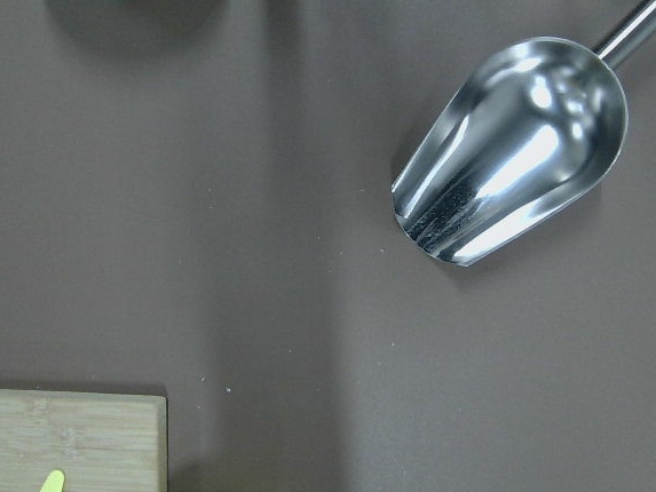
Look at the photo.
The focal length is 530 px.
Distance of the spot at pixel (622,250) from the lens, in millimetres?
336 mm.
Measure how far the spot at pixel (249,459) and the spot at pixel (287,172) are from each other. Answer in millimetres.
201 mm.
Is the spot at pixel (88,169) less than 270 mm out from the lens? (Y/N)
N.
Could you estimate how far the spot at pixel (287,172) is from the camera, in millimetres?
363 mm.
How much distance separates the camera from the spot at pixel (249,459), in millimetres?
368 mm.
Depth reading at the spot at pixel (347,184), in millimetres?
358 mm.
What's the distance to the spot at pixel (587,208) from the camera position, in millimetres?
338 mm.
